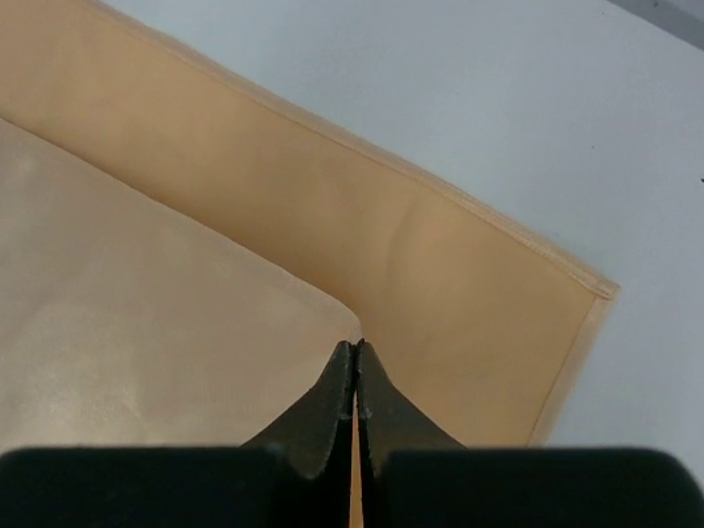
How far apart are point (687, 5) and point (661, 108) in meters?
0.072

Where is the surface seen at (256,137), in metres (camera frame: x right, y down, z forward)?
(-0.048, -0.063, 0.263)

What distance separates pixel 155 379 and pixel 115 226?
74mm

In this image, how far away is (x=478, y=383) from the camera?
0.256 meters

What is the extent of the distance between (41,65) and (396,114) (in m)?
0.177

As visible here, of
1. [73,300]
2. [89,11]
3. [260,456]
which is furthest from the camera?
[89,11]

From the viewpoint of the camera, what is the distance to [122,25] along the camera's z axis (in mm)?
262

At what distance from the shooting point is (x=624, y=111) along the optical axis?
295 mm

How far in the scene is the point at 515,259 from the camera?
0.269 m

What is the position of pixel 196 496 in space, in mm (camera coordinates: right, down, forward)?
(-10, 15, 33)

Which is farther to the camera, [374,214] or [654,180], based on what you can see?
[654,180]

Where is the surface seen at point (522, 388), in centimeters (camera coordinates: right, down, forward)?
(8.7, 6.3, 25.8)

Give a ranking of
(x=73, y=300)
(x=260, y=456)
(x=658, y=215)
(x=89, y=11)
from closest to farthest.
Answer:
1. (x=260, y=456)
2. (x=73, y=300)
3. (x=89, y=11)
4. (x=658, y=215)

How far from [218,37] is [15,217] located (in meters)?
0.132

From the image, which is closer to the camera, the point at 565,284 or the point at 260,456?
the point at 260,456

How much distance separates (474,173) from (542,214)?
0.043 meters

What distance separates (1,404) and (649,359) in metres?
0.318

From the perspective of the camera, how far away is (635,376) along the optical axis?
0.269m

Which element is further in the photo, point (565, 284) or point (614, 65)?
point (614, 65)

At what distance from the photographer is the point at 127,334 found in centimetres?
23.5

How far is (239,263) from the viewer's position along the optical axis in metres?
0.244

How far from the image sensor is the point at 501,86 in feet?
0.939

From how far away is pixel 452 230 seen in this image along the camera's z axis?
268 millimetres
